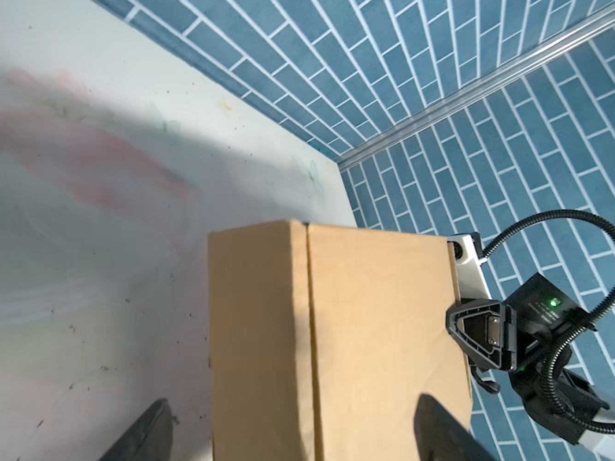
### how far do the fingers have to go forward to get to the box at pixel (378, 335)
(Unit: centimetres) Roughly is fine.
6 centimetres or so.

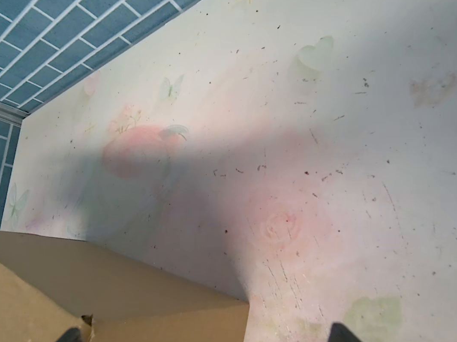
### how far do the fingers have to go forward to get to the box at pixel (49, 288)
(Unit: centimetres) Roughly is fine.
7 centimetres or so.

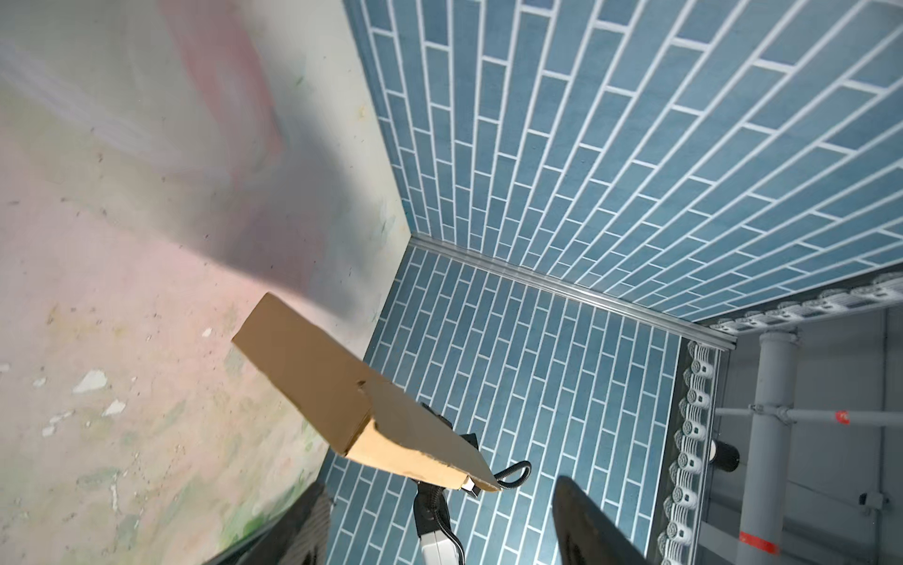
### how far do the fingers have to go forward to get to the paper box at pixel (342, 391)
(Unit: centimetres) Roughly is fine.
11 centimetres or so.

